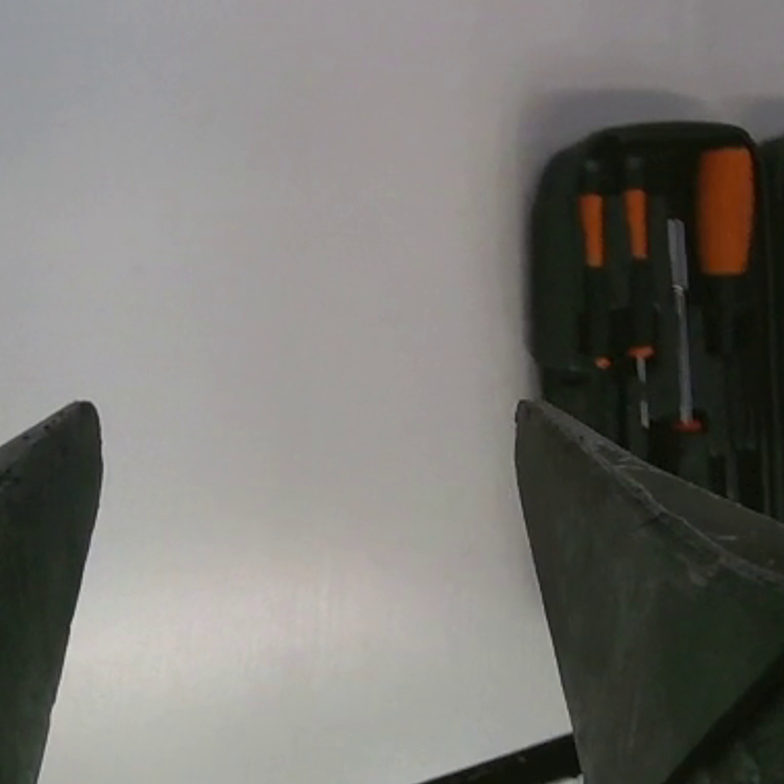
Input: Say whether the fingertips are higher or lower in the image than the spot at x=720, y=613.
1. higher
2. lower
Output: 1
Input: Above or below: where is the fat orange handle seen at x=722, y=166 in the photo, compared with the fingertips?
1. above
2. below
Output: 1
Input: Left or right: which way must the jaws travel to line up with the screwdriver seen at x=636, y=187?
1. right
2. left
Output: 1
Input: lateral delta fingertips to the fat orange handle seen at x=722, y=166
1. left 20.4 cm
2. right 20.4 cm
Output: 2
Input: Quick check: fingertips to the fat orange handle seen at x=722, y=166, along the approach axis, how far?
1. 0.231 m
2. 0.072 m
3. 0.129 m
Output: 1
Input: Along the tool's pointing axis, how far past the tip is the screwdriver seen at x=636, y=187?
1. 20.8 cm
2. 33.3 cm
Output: 1
